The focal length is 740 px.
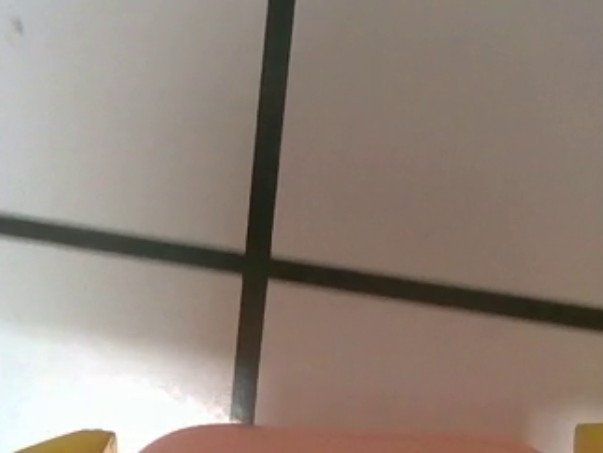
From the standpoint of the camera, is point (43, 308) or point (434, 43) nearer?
point (434, 43)

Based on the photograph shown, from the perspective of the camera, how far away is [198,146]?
0.365 feet

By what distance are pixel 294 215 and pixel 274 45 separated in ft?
0.082

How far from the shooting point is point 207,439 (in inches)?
3.34

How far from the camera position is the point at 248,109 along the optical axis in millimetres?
108

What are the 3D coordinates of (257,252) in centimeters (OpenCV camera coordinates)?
(-0.7, 0.4, 11.3)

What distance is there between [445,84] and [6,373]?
0.284 ft

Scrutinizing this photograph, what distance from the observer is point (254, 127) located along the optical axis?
0.109 m

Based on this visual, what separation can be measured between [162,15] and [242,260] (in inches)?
1.51

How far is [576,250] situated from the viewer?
0.104 m

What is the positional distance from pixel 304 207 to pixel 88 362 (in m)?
0.045

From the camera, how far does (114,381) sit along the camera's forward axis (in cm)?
12.3

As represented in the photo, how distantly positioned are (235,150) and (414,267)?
0.032 meters

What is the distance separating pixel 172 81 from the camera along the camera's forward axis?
4.32 inches

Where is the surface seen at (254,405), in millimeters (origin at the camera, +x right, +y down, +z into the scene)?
(-8, 28, 119)

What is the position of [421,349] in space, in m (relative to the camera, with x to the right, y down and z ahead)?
(0.018, 0.019, 0.112)

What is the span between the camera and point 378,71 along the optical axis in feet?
0.340

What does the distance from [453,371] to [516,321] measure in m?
0.012

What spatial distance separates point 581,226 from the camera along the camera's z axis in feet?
0.338
